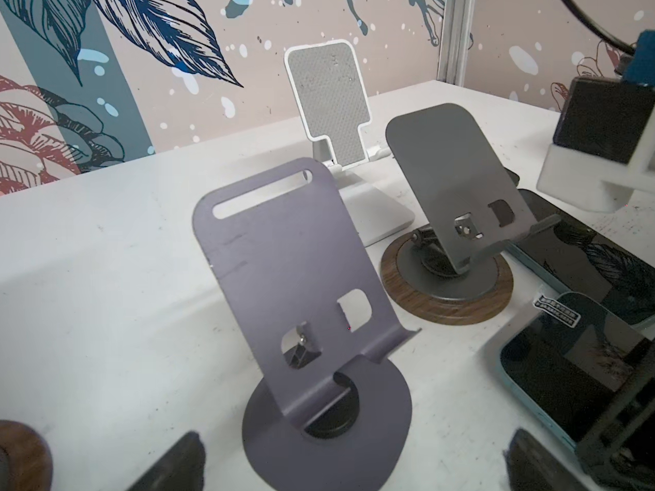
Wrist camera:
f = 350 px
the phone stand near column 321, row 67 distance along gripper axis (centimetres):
25
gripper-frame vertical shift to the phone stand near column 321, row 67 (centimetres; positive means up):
+8
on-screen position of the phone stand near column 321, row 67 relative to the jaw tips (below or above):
above
